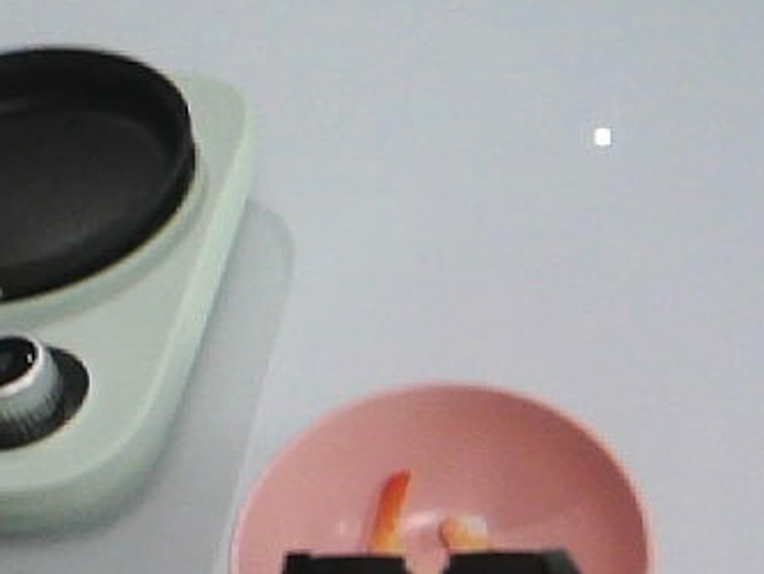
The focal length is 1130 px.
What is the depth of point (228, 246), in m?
0.510
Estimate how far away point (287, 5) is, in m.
0.719
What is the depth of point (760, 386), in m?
0.479
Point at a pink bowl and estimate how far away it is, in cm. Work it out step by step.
Location: (492, 455)
Edges: (242, 512), (642, 505)
Apparent size = sqrt((642 - 242)**2 + (512 - 505)**2) = 400 px
True size ~ 13.3 cm
Depth = focal length * true size / apparent size = 1130 * 13.3 / 400 = 37.6 cm
